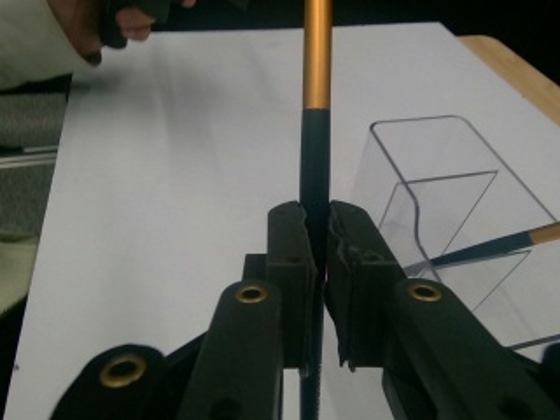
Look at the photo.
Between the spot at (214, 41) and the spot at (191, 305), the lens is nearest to the spot at (191, 305).
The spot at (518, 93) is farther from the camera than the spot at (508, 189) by 25.1 cm.
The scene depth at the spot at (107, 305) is 23.6 cm.
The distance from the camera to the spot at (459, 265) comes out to 20.4 cm.
